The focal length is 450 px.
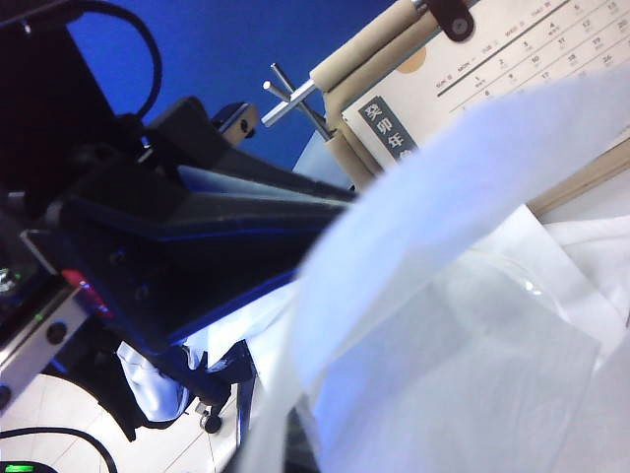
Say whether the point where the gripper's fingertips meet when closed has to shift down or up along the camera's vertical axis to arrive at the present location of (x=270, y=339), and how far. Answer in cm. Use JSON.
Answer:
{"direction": "down", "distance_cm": 5.1}

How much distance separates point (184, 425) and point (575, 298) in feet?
5.397

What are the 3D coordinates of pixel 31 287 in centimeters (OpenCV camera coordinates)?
(-8.4, 1.5, 13.2)

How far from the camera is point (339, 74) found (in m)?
0.265

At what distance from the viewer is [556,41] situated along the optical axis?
0.767 ft

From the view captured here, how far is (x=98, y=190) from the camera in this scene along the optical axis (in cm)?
12.4

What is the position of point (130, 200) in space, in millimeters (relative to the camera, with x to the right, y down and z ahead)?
(-53, -10, 126)

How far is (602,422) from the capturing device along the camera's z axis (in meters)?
0.208

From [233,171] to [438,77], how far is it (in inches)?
6.35

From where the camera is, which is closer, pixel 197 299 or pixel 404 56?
pixel 197 299

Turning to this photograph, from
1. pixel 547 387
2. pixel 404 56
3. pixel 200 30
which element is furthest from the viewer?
pixel 200 30

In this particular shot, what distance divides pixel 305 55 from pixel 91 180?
1.099 feet

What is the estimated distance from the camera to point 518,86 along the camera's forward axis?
0.813 feet

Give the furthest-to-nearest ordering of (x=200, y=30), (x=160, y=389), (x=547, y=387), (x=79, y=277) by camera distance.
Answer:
(x=160, y=389), (x=200, y=30), (x=547, y=387), (x=79, y=277)

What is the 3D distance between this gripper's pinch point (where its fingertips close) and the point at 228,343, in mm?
302

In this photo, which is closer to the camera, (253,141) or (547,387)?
(547,387)

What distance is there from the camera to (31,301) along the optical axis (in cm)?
12.9

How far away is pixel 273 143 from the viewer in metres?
0.446

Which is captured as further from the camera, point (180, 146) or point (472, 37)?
point (472, 37)

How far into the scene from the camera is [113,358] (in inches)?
37.66

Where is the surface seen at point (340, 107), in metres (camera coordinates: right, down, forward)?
(0.012, -0.078, 0.276)

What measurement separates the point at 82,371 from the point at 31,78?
923mm

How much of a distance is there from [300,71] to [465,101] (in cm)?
21.0

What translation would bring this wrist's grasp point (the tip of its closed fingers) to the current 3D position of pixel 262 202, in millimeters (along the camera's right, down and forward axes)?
(-8, -46, 31)

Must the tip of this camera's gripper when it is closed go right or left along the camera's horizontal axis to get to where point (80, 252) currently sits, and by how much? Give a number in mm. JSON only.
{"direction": "left", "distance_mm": 57}

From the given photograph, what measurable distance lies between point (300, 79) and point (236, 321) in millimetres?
233

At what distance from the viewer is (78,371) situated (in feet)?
2.938
